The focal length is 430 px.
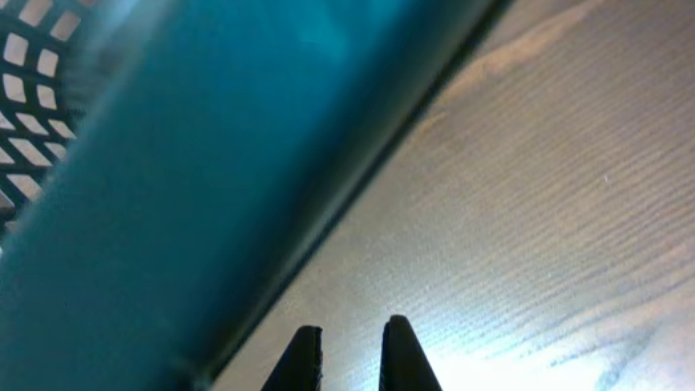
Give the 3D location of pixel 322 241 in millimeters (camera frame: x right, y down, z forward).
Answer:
(-18, 32, 304)

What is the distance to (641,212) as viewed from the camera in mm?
278

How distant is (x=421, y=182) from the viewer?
0.298 meters

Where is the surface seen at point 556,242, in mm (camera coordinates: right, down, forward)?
(133, 30, 283)

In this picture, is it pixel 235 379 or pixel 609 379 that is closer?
pixel 609 379

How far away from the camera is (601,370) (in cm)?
27.4

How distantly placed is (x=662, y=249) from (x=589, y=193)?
5.3cm

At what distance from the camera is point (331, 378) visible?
0.295 metres

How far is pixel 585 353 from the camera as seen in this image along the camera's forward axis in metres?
0.276

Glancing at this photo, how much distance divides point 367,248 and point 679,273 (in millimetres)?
192

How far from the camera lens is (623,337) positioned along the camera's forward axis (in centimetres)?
27.4

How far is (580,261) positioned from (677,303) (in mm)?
59

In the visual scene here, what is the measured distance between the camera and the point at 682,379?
26.8 cm

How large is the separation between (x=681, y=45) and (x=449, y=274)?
0.207 meters

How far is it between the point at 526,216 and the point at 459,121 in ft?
0.251

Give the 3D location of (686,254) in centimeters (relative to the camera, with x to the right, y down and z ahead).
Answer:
(20.7, 3.6, 27.3)

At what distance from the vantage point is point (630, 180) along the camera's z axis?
0.281 m

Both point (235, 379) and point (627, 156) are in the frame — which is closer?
point (627, 156)

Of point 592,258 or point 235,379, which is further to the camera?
point 235,379

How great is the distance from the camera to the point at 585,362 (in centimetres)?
27.5

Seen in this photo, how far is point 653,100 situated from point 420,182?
155 mm
